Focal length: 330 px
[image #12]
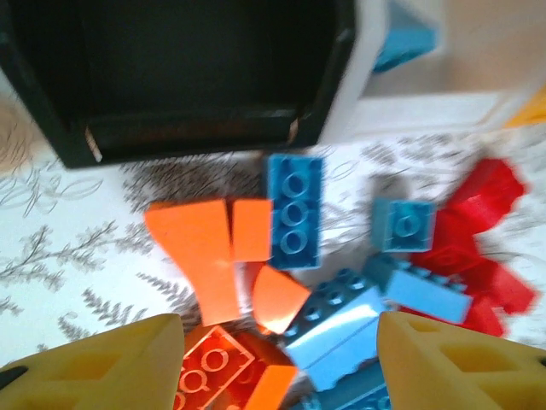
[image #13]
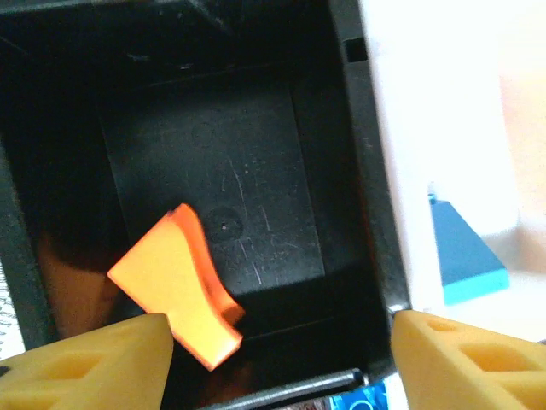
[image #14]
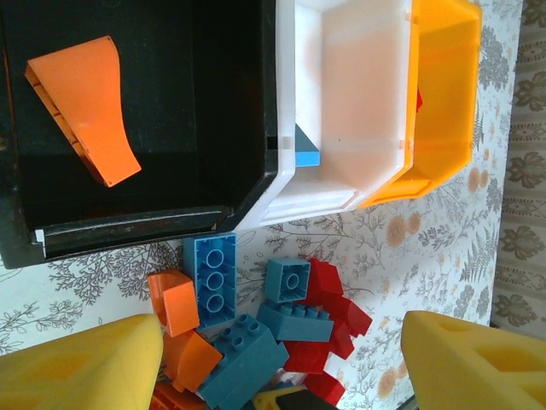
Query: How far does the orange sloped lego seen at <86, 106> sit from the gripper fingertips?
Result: 13.7 cm.
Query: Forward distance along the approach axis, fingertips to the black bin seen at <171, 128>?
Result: 14.5 cm.
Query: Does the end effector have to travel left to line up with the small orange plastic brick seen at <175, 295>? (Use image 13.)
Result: Yes.
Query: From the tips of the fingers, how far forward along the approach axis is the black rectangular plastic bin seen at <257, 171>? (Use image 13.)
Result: 9.7 cm.
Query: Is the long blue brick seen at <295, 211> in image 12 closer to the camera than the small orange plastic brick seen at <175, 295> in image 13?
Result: No.
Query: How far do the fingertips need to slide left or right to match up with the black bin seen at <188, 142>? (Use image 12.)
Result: 4.2 cm left.
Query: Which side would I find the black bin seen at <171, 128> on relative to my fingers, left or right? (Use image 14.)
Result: Left.
